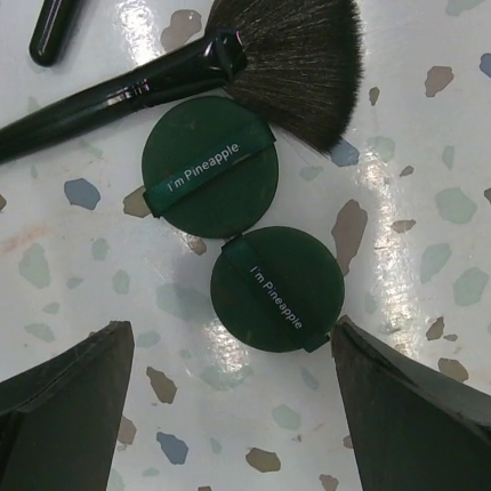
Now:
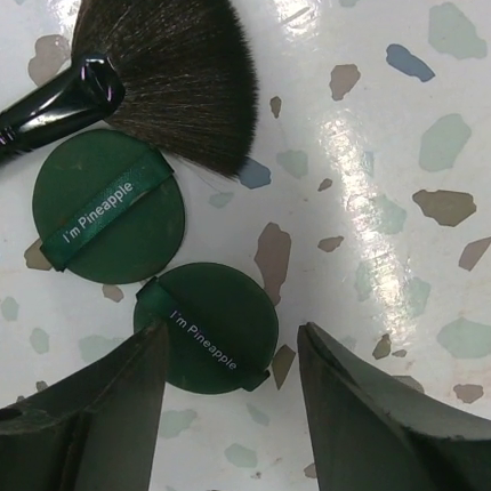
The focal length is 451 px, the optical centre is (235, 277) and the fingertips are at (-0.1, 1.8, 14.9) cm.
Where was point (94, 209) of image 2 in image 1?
[200, 164]
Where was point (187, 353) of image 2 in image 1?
[257, 308]
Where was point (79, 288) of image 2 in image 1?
[167, 237]
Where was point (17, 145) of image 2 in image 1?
[139, 101]
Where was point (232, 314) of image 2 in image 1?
[305, 277]
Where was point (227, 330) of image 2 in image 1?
[298, 291]
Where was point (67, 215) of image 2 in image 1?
[173, 167]
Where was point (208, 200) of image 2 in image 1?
[299, 171]
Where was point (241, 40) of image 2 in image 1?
[356, 33]
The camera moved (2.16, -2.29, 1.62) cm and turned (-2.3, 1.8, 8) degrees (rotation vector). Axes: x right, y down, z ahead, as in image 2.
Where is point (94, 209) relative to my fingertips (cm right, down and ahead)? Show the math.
Match in image 1: (200, 164)
Lens distortion: small
Without the rotation = (200, 164) rotated by (2.3, -1.8, -8) degrees = (168, 151)
Disparity in x = 168 - 94 = 74 px
Pixels from centre = 168 - 235 = -67 px
Depth = (focal length * move right - pixels from centre * move ahead) / disparity = (451 * 2.16 - (-67) * 1.62) / 74 = (974.16 - (-108.54)) / 74 = 1082.7 / 74 = 14.6 cm
Right of the camera = (x - centre x) * depth / focal length = (94 - 235) * 14.6 / 451 = -4.6 cm
Down from the camera = (y - centre y) * depth / focal length = (209 - 277) * 14.6 / 451 = -2.2 cm
Offset = (right, down, depth) - fingertips = (-4.6, -2.2, 14.6) - (-0.1, 1.8, 14.9) = (-4.5, -4.0, -0.3) cm
Between the fingers? no
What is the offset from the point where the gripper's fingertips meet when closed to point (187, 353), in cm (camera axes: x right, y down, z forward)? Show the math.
Match in image 1: (257, 308)
Lens distortion: small
Without the rotation = (257, 308) rotated by (2.3, -1.8, -8) degrees = (246, 288)
Disparity in y = 288 - 353 = -65 px
Pixels from centre = 288 - 277 = 11 px
Depth = (focal length * move down - pixels from centre * move ahead) / disparity = (451 * (-2.29) - 11 * 1.62) / (-65) = (-1032.79 - 17.82) / (-65) = -1050.61 / (-65) = 16.2 cm
Right of the camera = (x - centre x) * depth / focal length = (187 - 235) * 16.2 / 451 = -1.7 cm
Down from the camera = (y - centre y) * depth / focal length = (353 - 277) * 16.2 / 451 = 2.7 cm
Offset = (right, down, depth) - fingertips = (-1.7, 2.7, 16.2) - (-0.1, 1.8, 14.9) = (-1.6, 0.9, 1.3) cm
Between the fingers? maybe
